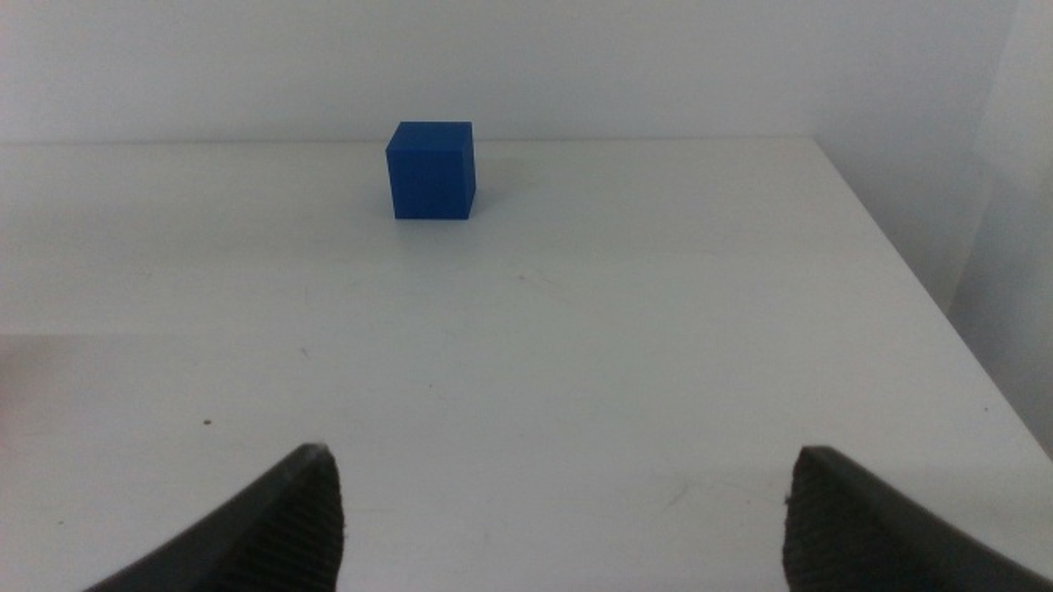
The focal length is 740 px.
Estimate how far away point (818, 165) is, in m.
0.587
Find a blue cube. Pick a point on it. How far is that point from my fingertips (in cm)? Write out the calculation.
Where the fingertips would meet: at (568, 492), depth ≈ 11.9 cm
Blue cube: at (430, 150), depth ≈ 48.7 cm
Ahead = object depth - fingertip depth = 48.7 - 11.9 = 36.8 cm
Right of the fingertips ≈ -7.0 cm
Down from the fingertips ≈ -12.6 cm
Total distance = √(ahead² + right² + down²) = √(36.8² + (-7.0)² + (-12.6)²) = 39.5 cm
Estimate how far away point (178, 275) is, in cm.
46.1
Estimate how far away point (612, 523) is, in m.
0.297
